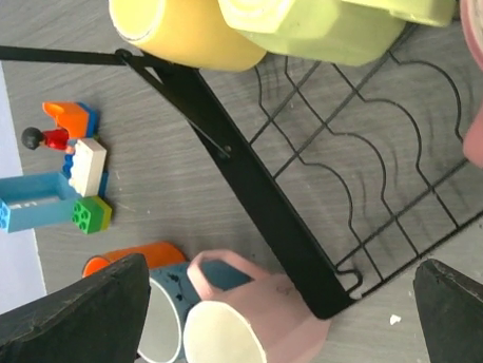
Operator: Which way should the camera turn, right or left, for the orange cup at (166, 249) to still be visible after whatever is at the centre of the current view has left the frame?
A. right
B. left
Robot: B
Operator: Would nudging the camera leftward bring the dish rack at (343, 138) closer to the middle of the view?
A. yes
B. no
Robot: B
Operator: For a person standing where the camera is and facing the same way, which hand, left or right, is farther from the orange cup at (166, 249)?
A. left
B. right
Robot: B
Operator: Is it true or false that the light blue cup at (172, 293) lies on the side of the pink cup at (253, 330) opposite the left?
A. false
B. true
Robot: A
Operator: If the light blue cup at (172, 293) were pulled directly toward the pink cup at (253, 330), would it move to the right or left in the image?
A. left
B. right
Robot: B
